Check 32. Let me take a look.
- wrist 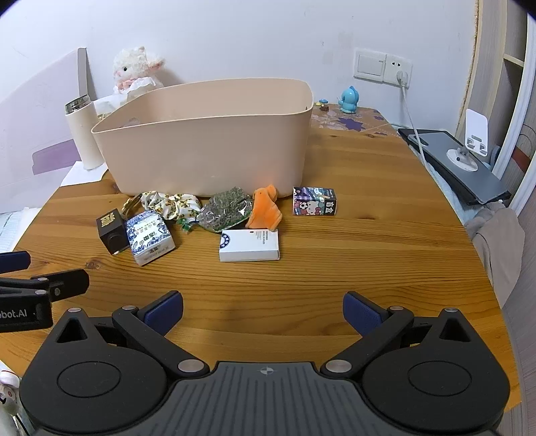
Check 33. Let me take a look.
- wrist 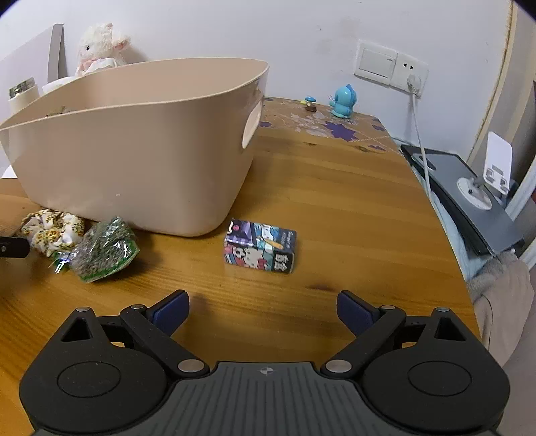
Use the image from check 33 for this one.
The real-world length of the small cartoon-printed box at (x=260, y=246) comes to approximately 2 inches.
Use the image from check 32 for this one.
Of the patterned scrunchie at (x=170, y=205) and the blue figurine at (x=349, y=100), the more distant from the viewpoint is the blue figurine.
